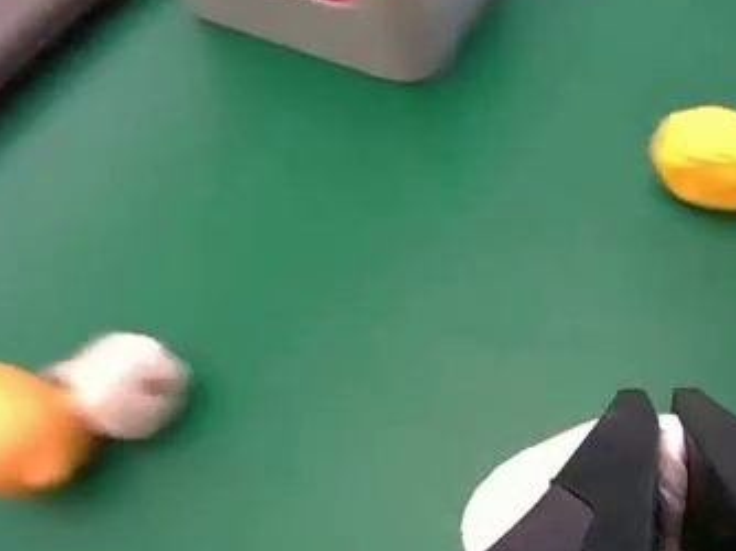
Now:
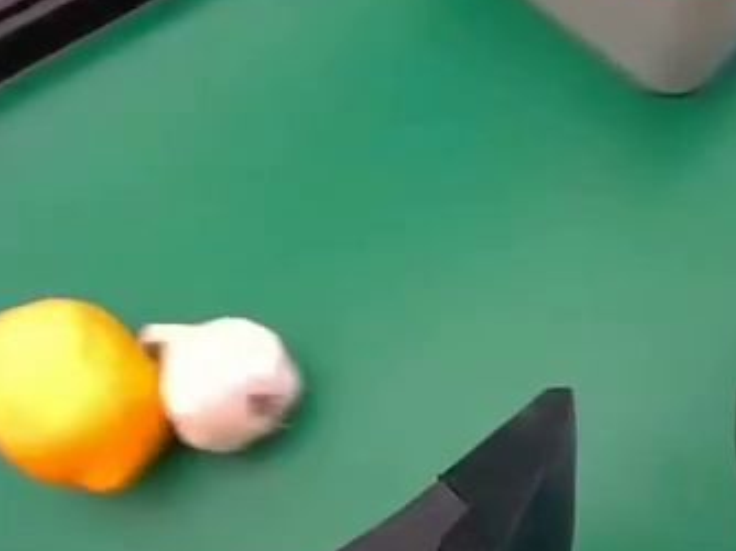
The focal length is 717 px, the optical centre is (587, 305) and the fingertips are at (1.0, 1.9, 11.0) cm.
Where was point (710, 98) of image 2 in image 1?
[452, 78]
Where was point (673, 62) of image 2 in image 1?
[404, 55]
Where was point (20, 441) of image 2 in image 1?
out of view
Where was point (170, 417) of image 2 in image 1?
[85, 417]
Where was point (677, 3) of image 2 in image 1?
[384, 7]
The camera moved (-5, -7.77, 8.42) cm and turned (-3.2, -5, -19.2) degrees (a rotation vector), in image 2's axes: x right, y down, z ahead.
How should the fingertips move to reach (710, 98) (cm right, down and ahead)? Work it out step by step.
Same point in image 1: (452, 78)
Lens distortion: small
Corrected for the turn = (452, 78) rotated by (3.2, 5, 19.2) degrees = (602, 14)
Shift in x = 602 - 710 = -108 px
Pixels from centre = 602 - 587 = 15 px
Depth = (focal length * move right - pixels from centre * move ahead) / shift = (717 * (-5) - 15 * 8.42) / (-108) = (-3585 - 126.3) / (-108) = -3711.3 / (-108) = 34.4 cm
Right of the camera = (x - centre x) * depth / focal length = (710 - 587) * 34.4 / 717 = 5.9 cm
Down from the camera = (y - centre y) * depth / focal length = (98 - 305) * 34.4 / 717 = -9.9 cm
Offset = (right, down, depth) - fingertips = (5.9, -9.9, 34.4) - (1.0, 1.9, 11.0) = (4.9, -11.8, 23.4) cm
Between the fingers? no
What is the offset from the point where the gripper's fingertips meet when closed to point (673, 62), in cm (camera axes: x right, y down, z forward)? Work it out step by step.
Same point in image 1: (404, 55)
Lens distortion: small
Corrected for the turn = (404, 55) rotated by (3.2, 5, 19.2) degrees = (564, -23)
Shift in x = 564 - 673 = -109 px
Pixels from centre = 564 - 587 = -23 px
Depth = (focal length * move right - pixels from centre * move ahead) / shift = (717 * (-5) - (-23) * 8.42) / (-109) = (-3585 - (-193.66)) / (-109) = -3391.34 / (-109) = 31.1 cm
Right of the camera = (x - centre x) * depth / focal length = (673 - 587) * 31.1 / 717 = 3.7 cm
Down from the camera = (y - centre y) * depth / focal length = (62 - 305) * 31.1 / 717 = -10.5 cm
Offset = (right, down, depth) - fingertips = (3.7, -10.5, 31.1) - (1.0, 1.9, 11.0) = (2.7, -12.4, 20.1) cm
Between the fingers? no
